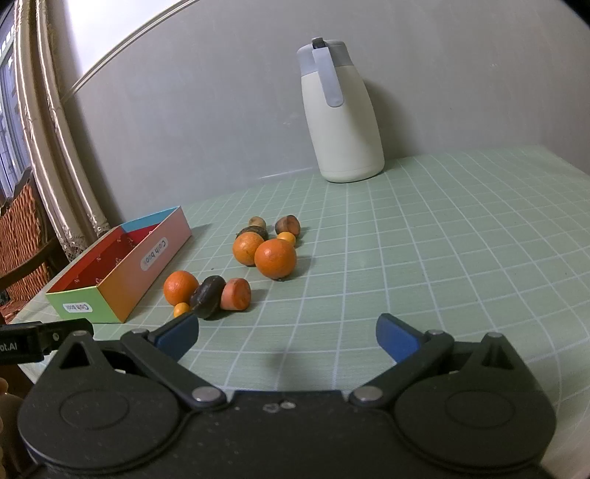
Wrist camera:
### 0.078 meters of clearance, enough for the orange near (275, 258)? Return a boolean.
true

